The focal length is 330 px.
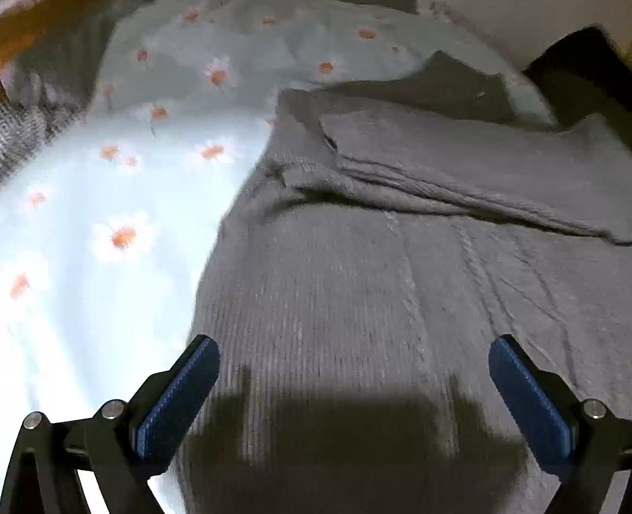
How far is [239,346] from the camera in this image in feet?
0.56

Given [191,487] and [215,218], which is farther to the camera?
[215,218]

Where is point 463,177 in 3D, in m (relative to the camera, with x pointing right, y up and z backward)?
(0.119, 0.065, -0.247)

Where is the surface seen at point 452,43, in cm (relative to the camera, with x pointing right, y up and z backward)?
(25.1, 41.5, -50.6)

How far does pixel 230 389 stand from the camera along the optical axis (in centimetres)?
15.3

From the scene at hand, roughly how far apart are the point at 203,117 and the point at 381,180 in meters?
0.24

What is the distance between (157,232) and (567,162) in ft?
1.47

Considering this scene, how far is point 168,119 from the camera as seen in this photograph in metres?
0.35

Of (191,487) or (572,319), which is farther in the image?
(572,319)

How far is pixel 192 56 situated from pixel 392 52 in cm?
30.2

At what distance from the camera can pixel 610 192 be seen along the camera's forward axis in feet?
0.98

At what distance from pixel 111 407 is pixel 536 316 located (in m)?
0.24

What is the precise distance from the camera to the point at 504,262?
23.1cm

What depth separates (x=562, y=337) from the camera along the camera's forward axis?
18.3 centimetres

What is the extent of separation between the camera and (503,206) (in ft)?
0.82

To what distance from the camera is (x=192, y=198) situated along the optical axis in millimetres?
264

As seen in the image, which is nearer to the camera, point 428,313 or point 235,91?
point 428,313
